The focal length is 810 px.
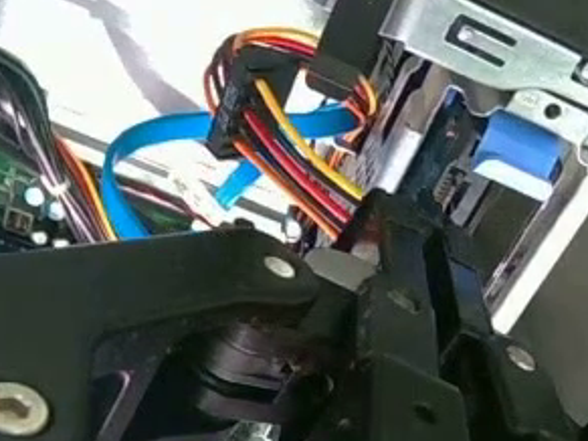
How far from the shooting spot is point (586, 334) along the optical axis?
257mm

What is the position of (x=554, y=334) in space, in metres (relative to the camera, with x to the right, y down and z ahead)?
(0.095, 0.042, 0.285)

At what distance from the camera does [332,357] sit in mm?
112

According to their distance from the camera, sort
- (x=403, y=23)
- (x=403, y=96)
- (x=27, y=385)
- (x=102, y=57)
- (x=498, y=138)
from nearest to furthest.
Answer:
(x=27, y=385) < (x=403, y=23) < (x=498, y=138) < (x=403, y=96) < (x=102, y=57)

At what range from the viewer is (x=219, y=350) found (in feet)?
0.354

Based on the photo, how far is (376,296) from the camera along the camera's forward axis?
0.115 m

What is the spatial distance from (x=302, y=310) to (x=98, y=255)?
0.029 m

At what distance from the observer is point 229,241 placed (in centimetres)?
11.1

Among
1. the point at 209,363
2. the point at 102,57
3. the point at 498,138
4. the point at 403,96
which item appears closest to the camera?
the point at 209,363

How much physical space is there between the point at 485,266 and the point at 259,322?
88mm

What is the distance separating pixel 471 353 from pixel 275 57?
7.6 centimetres

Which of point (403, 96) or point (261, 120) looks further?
point (403, 96)

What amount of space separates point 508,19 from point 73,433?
0.341 feet

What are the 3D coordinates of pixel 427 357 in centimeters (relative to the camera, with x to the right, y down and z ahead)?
(1.8, 1.8, 10.5)

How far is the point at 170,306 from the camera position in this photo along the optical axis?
0.093 m

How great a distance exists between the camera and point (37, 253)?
0.090 m

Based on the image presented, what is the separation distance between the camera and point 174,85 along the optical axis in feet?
1.079

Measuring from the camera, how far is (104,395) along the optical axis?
0.094 m

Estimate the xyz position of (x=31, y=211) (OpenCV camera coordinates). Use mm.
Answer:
(-107, -3, 338)

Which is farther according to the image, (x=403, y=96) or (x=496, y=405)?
(x=403, y=96)

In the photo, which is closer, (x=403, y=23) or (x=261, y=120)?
(x=403, y=23)

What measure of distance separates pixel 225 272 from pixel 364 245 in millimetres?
45

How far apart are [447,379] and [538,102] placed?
0.061m
